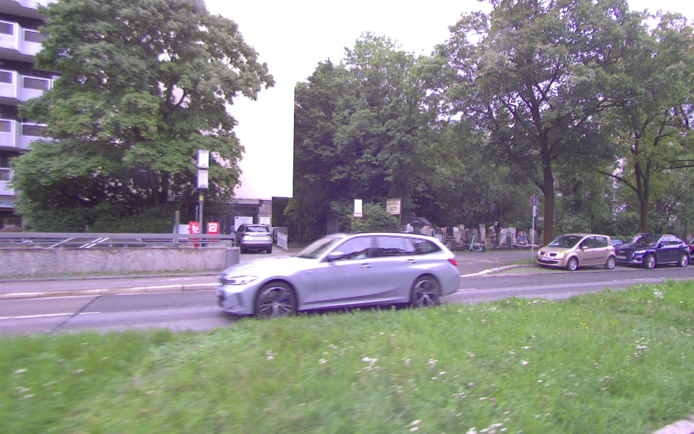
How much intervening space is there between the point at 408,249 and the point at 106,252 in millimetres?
9266

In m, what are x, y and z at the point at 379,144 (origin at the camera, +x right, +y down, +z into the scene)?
(2.59, -5.39, 31.68)

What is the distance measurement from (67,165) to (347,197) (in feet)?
56.8

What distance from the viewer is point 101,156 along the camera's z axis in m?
17.6

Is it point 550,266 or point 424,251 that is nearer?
point 424,251

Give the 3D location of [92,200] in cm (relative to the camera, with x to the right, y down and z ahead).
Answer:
(-1318, -81, 2156)

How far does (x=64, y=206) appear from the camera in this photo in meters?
18.9

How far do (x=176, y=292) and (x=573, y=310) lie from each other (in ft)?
27.6

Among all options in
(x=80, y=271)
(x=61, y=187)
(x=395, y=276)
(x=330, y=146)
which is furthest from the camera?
(x=330, y=146)

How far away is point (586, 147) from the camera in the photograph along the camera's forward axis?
18587mm

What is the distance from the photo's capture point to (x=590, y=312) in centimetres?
585

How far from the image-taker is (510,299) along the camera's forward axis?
22.2ft

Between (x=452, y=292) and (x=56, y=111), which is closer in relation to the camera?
(x=452, y=292)

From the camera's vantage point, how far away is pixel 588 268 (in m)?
16.5

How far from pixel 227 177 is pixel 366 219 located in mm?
8421

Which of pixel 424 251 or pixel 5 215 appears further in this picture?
pixel 5 215

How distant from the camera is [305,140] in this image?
29.8m

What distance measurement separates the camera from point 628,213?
3525cm

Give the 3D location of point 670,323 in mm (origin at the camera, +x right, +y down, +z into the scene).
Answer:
(4703, 1488, 5691)

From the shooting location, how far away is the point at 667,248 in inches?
792

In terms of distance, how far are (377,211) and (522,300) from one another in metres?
18.0

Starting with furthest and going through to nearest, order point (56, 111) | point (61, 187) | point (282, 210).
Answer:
point (282, 210) > point (61, 187) > point (56, 111)

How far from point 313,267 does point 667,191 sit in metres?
41.7
